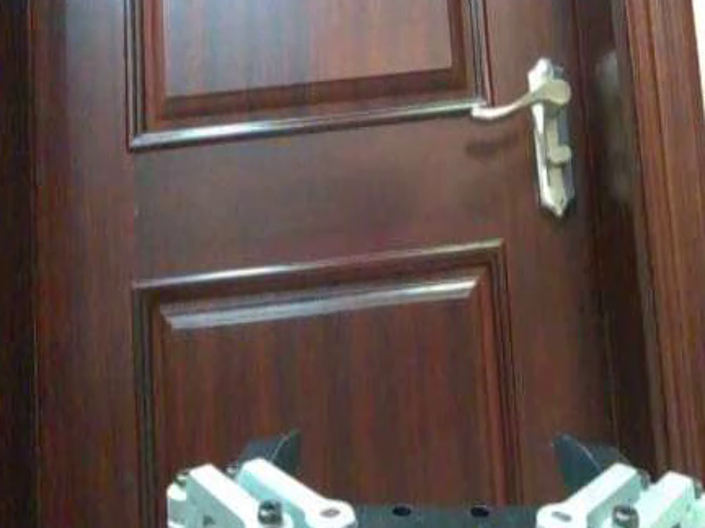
camera depth of the surface at (336,67): 0.664 m
the surface at (407,134) camera range: 0.649 m
range to the surface at (487,162): 0.637 m
Euclidean distance the surface at (226,38) to the surface at (527,59): 0.375 m
distance from the surface at (260,64) to the surface at (407,134): 0.194 m
the surface at (487,162) → the surface at (336,67) length: 0.205 m
